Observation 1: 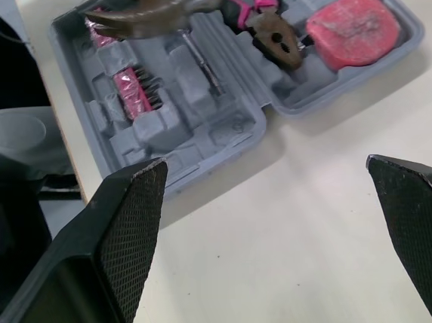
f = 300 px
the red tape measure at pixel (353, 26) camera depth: 21cm
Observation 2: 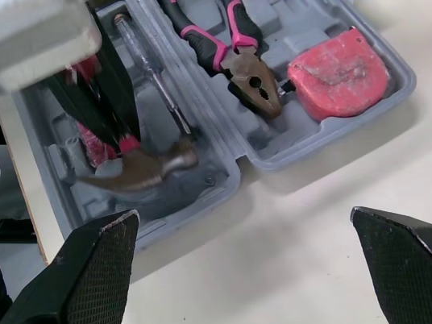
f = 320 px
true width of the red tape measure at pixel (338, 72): 6cm
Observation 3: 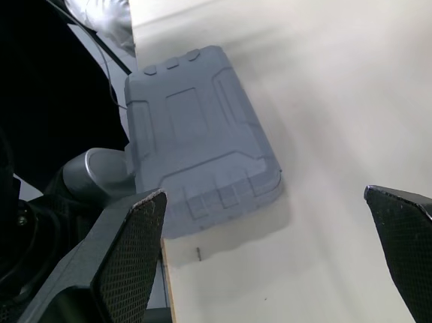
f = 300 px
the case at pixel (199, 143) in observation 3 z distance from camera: 24cm
